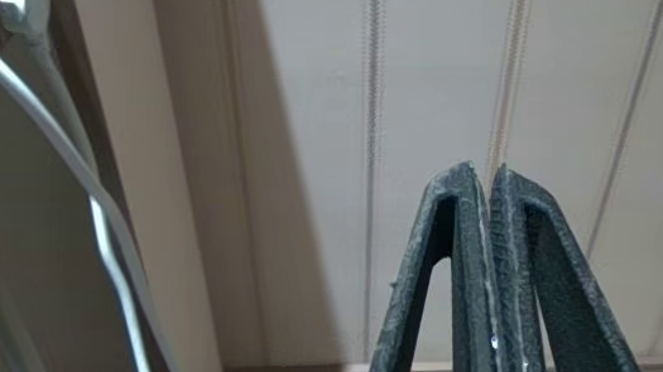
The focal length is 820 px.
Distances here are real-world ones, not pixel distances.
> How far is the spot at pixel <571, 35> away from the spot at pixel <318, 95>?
218 millimetres.
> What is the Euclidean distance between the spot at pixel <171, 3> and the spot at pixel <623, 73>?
378 millimetres.
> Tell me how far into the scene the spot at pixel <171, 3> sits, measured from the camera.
668 millimetres.
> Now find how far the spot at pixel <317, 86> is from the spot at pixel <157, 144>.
148 millimetres.
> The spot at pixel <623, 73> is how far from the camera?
682 millimetres.
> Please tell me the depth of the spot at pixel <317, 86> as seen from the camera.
706 millimetres.
